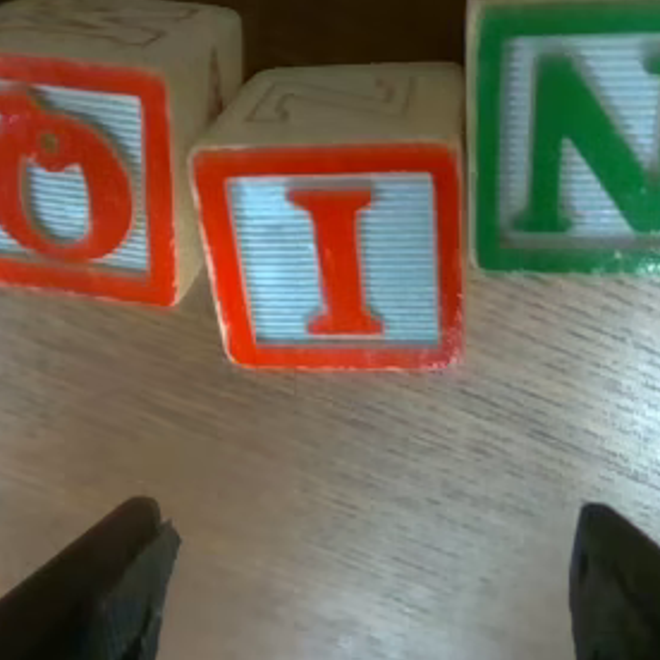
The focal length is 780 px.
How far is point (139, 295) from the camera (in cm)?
9.4
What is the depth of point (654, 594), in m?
0.070
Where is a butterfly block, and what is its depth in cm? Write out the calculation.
Position in the image: (326, 161)
Edge pixels: (202, 218), (460, 215)
Size in the image = √((460 − 202)² + (218 − 215)²) = 258 px
Actual size ≈ 2.9 cm
Distance from the camera = focal length × actual size / size in the image = 780 × 2.9 / 258 = 8.8 cm
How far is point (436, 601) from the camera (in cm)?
16.0
